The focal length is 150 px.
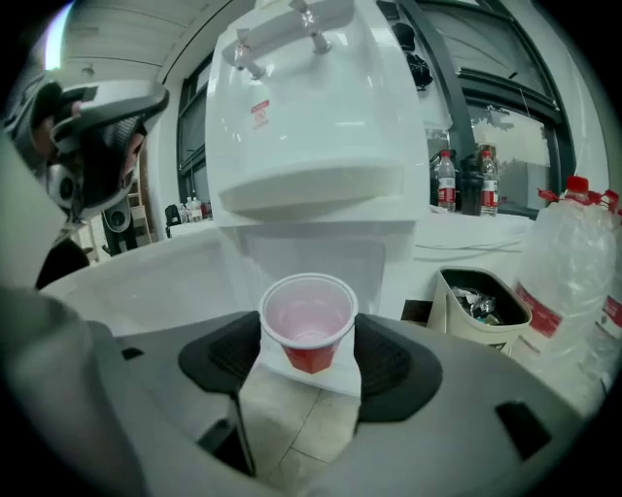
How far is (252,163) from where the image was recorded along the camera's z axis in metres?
0.19

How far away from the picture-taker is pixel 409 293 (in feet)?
1.39

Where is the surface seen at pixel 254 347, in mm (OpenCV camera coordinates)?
(-35, 65, 78)

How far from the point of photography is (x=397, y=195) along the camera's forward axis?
121mm

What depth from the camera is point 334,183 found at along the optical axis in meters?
0.12

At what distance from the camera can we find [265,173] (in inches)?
5.00

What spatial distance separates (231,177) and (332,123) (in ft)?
0.54

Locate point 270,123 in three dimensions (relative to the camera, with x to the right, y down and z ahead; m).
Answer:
(-0.055, -0.169, 0.168)

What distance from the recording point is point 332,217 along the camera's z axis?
0.470 feet

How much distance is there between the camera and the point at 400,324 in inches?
2.46

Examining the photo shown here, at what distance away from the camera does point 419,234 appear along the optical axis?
37.3 cm

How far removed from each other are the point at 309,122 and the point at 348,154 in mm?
66

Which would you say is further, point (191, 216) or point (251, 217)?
point (191, 216)

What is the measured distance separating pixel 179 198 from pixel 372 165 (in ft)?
7.41

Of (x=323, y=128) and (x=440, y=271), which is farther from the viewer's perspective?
(x=440, y=271)

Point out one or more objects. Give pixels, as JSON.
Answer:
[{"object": "cup", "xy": [308, 316]}, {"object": "water dispenser", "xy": [311, 117]}]

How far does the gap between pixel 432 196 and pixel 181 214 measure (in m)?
2.15

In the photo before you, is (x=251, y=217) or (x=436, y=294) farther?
(x=436, y=294)
